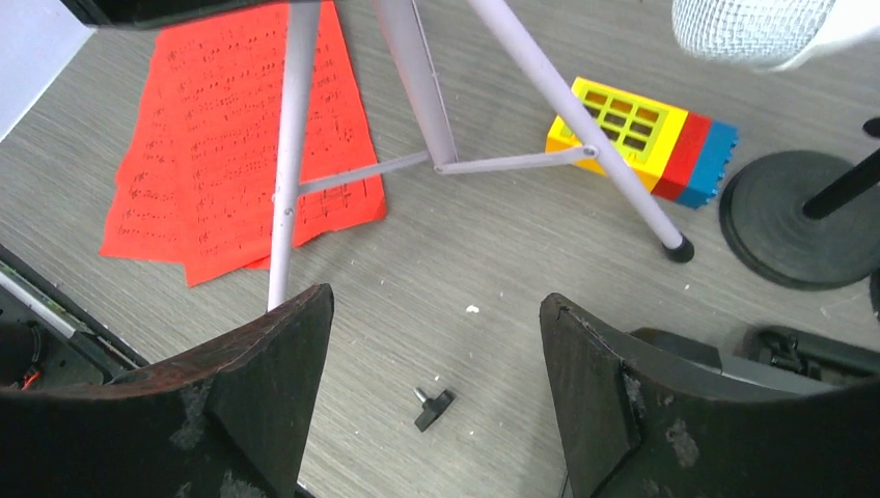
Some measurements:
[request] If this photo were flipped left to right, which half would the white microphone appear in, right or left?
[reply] left
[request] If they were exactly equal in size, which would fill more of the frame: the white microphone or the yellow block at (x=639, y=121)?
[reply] the white microphone
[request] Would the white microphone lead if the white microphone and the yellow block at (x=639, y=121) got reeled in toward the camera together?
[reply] yes
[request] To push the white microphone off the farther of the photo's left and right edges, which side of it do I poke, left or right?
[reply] right
